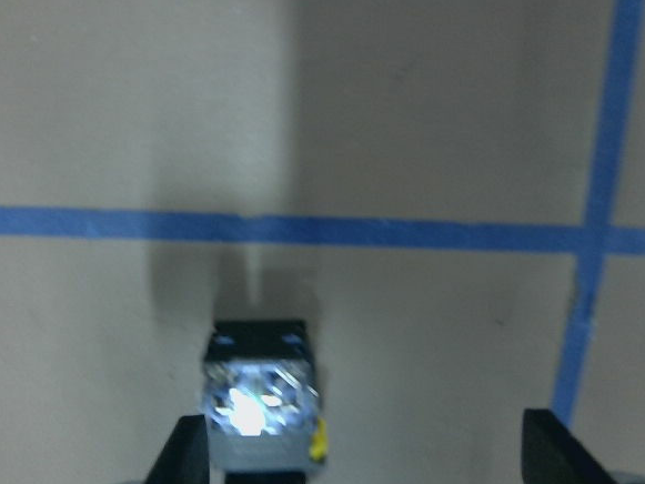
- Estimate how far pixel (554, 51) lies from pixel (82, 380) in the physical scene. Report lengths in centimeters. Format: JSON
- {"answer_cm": 19.1}
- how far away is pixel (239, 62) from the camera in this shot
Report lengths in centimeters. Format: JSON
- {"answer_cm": 15.8}
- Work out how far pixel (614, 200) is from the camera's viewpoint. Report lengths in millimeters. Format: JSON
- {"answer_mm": 171}
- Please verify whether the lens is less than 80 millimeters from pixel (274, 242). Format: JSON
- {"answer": false}
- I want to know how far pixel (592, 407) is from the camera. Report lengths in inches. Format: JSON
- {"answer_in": 7.6}
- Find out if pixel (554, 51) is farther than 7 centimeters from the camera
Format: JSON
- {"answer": true}
